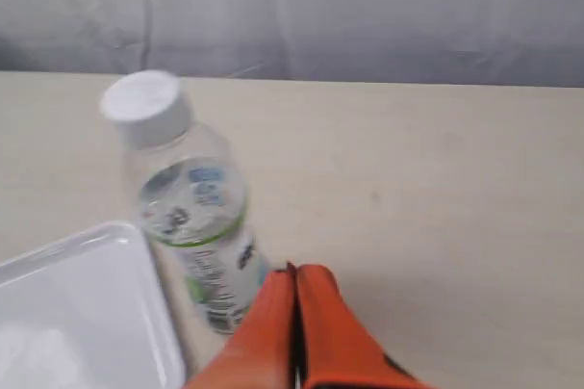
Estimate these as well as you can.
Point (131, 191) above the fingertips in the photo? yes
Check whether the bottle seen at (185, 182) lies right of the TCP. no
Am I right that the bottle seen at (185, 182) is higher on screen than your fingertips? yes
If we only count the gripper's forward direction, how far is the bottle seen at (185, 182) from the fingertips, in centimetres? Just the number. 13.9
